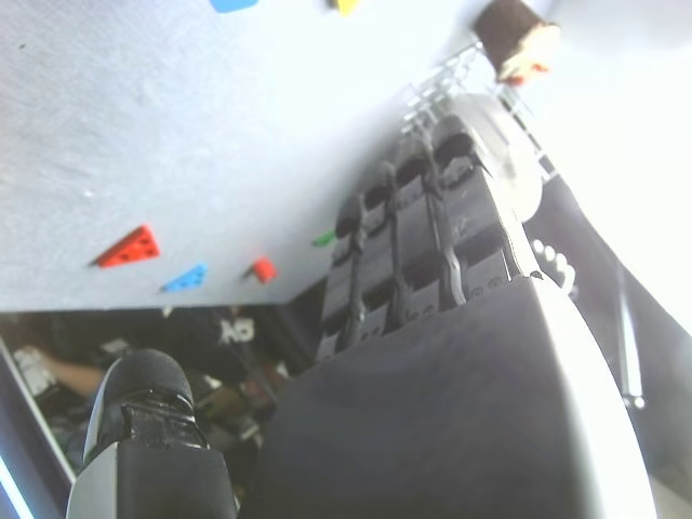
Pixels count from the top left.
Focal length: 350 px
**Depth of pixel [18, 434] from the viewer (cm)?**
45.4 cm

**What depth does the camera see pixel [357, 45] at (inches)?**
10.6 in

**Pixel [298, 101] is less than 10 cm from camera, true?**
No

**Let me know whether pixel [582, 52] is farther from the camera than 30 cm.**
Yes

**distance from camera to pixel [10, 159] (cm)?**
17.7 cm

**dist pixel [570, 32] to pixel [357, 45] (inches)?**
11.9 in

